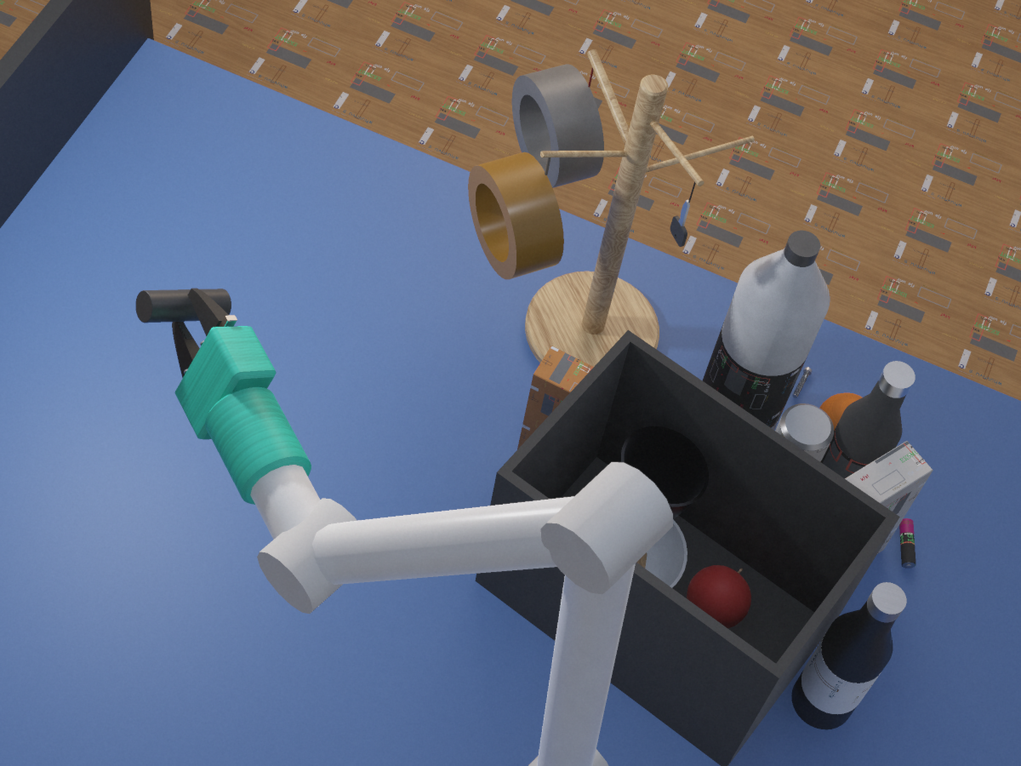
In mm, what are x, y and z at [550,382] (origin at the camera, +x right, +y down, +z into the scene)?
(38, 0, 1668)

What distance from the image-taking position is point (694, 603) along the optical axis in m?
1.72

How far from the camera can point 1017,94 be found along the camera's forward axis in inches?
127.67

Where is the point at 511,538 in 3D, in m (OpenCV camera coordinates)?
(0.001, 0.104, 1.206)

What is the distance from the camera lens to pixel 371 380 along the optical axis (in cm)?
186.7

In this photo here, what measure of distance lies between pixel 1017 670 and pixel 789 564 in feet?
0.83

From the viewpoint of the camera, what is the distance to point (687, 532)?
1807 millimetres

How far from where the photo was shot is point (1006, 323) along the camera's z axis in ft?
9.73

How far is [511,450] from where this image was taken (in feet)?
6.04

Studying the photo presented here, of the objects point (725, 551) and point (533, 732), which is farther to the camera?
point (725, 551)

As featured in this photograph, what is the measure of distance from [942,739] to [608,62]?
5.703ft

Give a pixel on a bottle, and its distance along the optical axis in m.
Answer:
(848,660), 1.592 m

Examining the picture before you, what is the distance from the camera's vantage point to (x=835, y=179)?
3093mm

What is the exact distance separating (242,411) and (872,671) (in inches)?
24.25

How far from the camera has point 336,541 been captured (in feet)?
4.31

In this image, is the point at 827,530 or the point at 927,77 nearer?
the point at 827,530

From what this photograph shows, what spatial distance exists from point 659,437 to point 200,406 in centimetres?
47.2

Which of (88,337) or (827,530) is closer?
(827,530)
